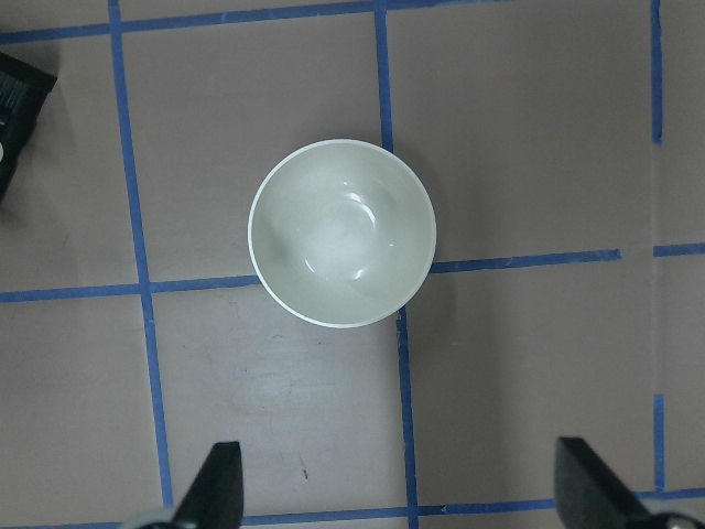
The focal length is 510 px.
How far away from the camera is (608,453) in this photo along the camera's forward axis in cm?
49.2

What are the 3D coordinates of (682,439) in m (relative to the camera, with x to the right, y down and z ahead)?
(0.314, 0.166, 0.489)

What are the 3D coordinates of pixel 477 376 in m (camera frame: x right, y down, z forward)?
(0.116, 0.105, 0.487)

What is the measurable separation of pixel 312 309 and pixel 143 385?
19.3 cm

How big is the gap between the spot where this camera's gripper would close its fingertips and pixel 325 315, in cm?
27.6

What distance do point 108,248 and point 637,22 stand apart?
522mm

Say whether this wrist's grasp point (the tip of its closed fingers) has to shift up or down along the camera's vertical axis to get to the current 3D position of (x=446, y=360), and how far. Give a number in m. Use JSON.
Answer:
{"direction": "down", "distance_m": 0.032}

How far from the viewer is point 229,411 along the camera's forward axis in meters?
0.495

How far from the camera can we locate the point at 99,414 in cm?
49.7

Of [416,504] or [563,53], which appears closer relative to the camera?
[563,53]

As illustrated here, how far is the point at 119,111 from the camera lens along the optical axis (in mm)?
467

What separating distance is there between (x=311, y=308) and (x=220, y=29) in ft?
0.863

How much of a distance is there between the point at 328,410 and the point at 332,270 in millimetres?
136

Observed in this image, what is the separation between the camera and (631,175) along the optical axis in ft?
1.521

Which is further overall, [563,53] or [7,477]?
[7,477]

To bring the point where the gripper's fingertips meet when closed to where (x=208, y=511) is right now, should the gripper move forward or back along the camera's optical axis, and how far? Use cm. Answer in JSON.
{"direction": "back", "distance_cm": 4.5}

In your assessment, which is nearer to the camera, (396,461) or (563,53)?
(563,53)

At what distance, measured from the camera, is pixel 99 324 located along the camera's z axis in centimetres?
48.8

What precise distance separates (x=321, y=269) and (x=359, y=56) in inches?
7.72

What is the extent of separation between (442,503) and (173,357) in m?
0.297

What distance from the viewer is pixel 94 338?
1.606 ft

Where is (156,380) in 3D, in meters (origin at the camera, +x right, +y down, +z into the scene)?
(-0.191, 0.110, 0.493)

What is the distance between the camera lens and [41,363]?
49.3 centimetres

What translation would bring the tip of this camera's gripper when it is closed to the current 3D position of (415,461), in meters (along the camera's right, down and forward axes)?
(0.046, 0.132, 0.336)

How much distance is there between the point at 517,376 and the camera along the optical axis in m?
0.486
